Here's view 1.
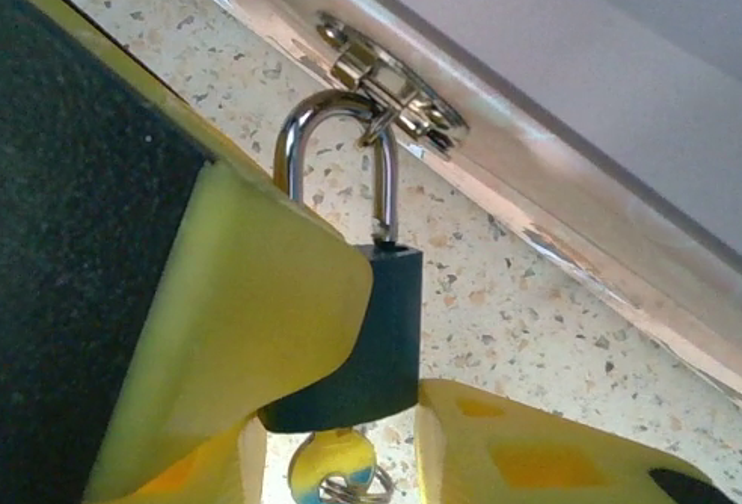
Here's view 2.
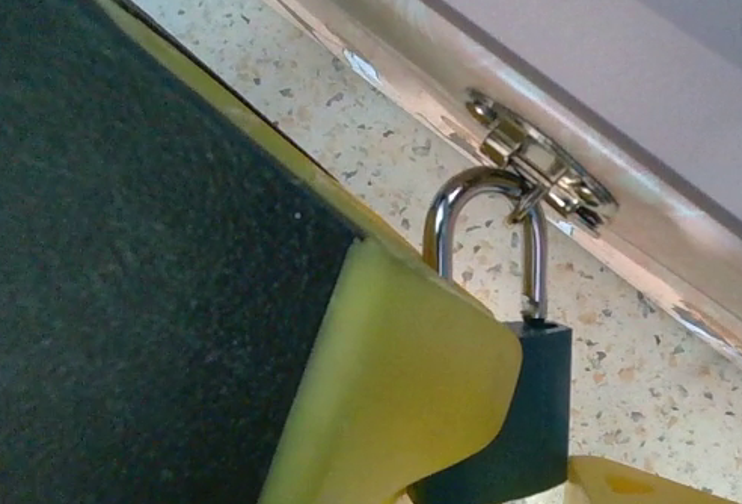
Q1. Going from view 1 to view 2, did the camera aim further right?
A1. No.

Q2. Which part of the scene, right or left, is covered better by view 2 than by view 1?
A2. Left.

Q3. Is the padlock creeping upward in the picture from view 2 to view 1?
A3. Yes.

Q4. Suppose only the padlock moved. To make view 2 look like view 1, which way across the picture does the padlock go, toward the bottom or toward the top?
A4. Toward the top.

